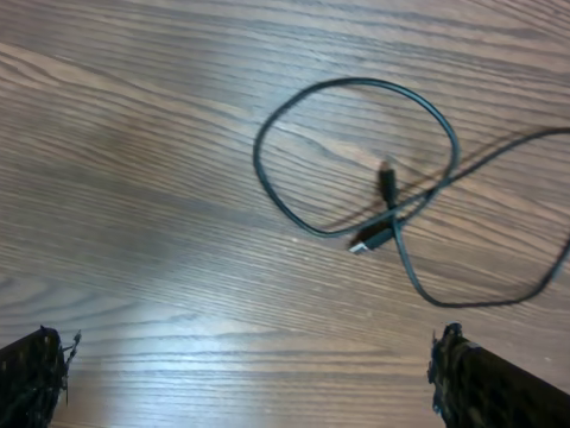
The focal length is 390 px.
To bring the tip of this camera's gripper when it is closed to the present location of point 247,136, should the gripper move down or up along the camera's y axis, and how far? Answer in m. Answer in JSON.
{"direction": "up", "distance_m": 0.091}

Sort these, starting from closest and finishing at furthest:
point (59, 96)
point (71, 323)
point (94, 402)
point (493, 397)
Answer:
point (493, 397) < point (59, 96) < point (71, 323) < point (94, 402)

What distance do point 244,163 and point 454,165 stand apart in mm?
165

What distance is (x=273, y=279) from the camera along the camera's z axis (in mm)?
315

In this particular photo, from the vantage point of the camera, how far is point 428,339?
36.1 cm

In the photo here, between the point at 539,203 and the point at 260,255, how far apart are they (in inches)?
9.62

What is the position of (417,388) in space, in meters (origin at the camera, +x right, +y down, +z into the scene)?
(0.124, 0.165, 0.373)

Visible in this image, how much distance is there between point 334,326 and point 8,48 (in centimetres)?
31.9

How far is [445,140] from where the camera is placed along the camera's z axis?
0.314 meters

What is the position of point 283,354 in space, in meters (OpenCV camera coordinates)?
(-0.002, 0.122, 0.335)

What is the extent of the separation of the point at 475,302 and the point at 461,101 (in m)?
0.178

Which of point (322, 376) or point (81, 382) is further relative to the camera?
point (322, 376)

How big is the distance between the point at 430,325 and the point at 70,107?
0.343m

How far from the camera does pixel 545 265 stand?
365mm

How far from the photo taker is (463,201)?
0.331 m

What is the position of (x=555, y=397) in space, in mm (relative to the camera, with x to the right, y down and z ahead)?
(45, 31, 68)

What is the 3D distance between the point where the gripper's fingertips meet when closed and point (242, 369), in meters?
0.258

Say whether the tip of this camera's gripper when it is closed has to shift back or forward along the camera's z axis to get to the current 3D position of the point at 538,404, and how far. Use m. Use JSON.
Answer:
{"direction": "back", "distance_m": 0.027}

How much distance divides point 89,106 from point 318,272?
21.3 centimetres

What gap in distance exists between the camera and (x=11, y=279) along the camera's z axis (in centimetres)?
27.2

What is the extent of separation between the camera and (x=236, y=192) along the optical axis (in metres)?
0.291

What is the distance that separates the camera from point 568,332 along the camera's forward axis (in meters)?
0.390

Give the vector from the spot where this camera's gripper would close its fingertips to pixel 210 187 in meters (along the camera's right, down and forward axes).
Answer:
(-0.047, -0.054, 0.191)

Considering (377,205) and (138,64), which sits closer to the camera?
(138,64)

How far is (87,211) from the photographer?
0.272 m

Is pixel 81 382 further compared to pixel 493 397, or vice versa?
pixel 81 382

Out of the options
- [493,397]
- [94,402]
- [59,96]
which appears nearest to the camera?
[493,397]
